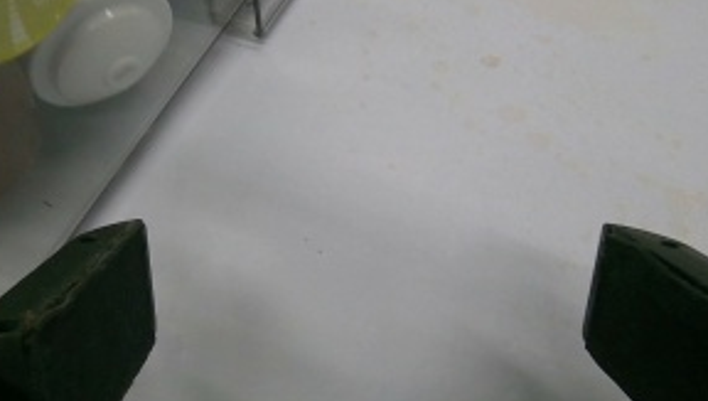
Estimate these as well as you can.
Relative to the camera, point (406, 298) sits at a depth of 121 mm.
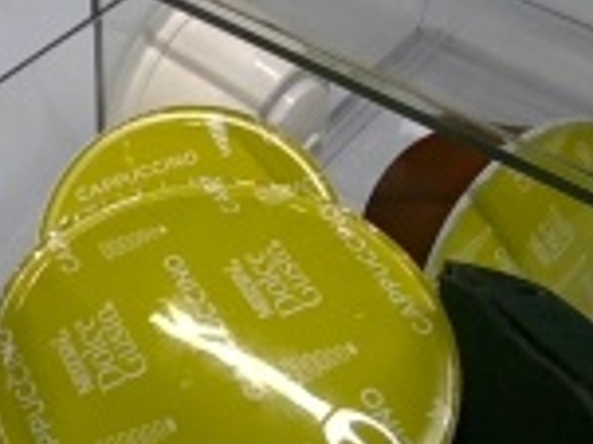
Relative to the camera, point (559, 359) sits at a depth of 81 mm.
